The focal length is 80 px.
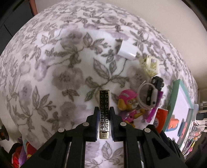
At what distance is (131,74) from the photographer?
0.594ft

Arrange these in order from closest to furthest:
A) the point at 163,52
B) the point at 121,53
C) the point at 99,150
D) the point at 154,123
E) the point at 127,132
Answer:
the point at 127,132 → the point at 154,123 → the point at 99,150 → the point at 121,53 → the point at 163,52

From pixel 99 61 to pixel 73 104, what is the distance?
10.9 centimetres

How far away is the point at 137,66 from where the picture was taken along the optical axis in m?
0.188

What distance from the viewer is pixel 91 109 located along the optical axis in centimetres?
15.2

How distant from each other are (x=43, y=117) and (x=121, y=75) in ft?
0.663

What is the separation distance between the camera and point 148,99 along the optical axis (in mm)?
164

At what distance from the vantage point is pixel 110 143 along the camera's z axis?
144 millimetres

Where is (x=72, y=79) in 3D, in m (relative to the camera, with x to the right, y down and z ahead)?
(-0.065, -0.020, 0.157)

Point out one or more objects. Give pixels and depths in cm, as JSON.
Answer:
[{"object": "white charger", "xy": [127, 51], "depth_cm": 16.3}, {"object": "floral blanket", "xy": [58, 64], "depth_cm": 15.7}, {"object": "cream clip", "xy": [150, 66], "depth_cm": 17.1}, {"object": "gold-and-black patterned lighter", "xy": [104, 111], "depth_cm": 11.1}]

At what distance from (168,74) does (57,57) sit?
1.144 feet

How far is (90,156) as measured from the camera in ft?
0.427

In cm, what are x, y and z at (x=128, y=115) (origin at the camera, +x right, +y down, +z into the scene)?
(4.6, 4.9, 13.6)

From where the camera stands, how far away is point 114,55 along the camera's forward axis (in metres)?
0.183

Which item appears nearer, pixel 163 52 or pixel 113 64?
pixel 113 64

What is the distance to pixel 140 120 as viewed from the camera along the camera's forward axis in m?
0.164

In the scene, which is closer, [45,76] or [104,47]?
[45,76]

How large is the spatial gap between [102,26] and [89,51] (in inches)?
4.64
